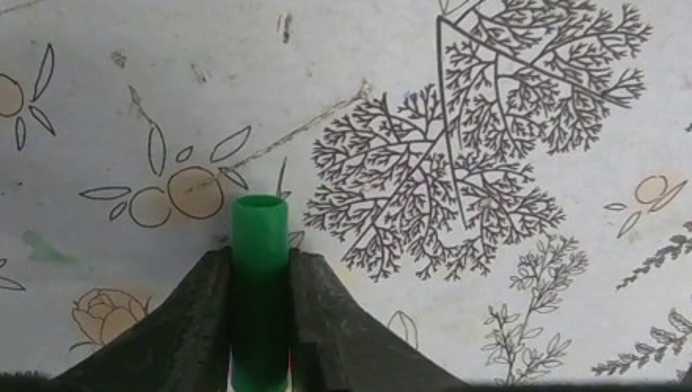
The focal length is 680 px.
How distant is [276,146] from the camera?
0.449ft

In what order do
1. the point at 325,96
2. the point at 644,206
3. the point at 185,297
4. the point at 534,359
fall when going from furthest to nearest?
the point at 534,359, the point at 644,206, the point at 325,96, the point at 185,297

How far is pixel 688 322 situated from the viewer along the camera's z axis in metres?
0.186

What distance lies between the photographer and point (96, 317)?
150mm

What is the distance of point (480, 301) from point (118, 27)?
0.106m

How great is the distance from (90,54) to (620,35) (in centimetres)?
10.3

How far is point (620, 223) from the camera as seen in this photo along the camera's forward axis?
0.164 m

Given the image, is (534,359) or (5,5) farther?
(534,359)

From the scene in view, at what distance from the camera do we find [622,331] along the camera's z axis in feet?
0.601

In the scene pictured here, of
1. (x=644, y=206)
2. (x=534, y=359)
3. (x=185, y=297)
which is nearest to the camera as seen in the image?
(x=185, y=297)

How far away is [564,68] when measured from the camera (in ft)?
0.459

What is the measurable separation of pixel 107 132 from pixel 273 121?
0.033 meters

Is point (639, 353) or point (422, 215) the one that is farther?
point (639, 353)

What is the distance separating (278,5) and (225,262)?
0.050m

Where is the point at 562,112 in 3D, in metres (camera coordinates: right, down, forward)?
(0.045, -0.018, 0.145)

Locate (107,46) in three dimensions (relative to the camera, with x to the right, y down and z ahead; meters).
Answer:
(-0.044, -0.028, 0.120)

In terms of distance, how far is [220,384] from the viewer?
0.122m

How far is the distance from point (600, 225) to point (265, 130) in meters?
0.082

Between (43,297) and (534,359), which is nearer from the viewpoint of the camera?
(43,297)

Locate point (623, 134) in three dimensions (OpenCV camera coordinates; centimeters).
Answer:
(5.9, -1.3, 15.1)

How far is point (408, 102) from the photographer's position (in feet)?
0.450

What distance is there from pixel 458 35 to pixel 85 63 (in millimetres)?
71

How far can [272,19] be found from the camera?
0.123m
